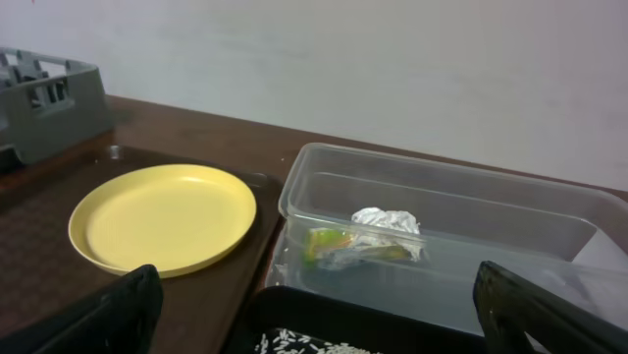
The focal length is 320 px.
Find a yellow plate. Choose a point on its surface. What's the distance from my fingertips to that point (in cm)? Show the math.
Where the fingertips would meet: at (310, 292), depth ~ 9.5 cm
Yellow plate: at (167, 217), depth ~ 35.9 cm
Forward = object depth - fingertip depth = 35.9 - 9.5 = 26.4 cm
Right of the fingertips ~ -16.3 cm
Down from the fingertips ~ 1.3 cm
Straight-line distance = sqrt(forward**2 + right**2 + down**2) = sqrt(26.4**2 + (-16.3)**2 + 1.3**2) = 31.1 cm
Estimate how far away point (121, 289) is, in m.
0.078
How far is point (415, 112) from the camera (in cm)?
57.3
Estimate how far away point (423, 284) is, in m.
0.269
